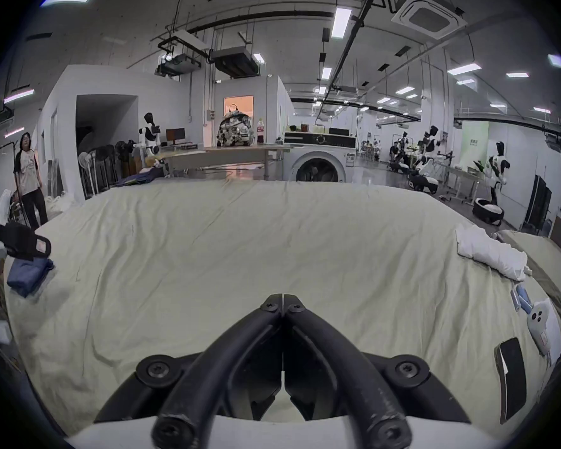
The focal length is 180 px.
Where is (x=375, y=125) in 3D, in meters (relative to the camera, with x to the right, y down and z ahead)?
(3.958, -4.060, 6.038)

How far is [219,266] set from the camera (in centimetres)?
33.0

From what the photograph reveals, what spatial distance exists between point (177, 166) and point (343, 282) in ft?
3.734

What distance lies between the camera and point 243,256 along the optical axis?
14.04 inches

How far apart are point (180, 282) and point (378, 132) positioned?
8.197 m

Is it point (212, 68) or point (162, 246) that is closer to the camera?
point (162, 246)

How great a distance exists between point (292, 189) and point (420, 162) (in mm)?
4447

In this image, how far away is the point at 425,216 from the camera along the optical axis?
533mm

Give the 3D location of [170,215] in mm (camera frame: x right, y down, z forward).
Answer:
(-349, -24, 505)

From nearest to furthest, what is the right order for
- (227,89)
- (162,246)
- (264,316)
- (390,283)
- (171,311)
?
(264,316), (171,311), (390,283), (162,246), (227,89)

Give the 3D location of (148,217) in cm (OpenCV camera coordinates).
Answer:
(-43.1, -1.9, 48.7)

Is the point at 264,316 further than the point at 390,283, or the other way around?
the point at 390,283

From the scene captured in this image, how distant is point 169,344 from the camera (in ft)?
0.590

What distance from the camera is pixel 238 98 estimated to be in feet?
17.378

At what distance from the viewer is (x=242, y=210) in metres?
0.554

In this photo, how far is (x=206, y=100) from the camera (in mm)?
4927

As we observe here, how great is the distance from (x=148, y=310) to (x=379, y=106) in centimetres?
906.1

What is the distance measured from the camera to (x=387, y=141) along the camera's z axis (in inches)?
238.43

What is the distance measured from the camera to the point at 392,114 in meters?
5.677

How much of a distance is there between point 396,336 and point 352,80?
896.4 centimetres

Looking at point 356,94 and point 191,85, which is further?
point 356,94

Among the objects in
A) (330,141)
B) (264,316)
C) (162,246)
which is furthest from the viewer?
(330,141)

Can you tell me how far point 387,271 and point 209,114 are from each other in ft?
22.680
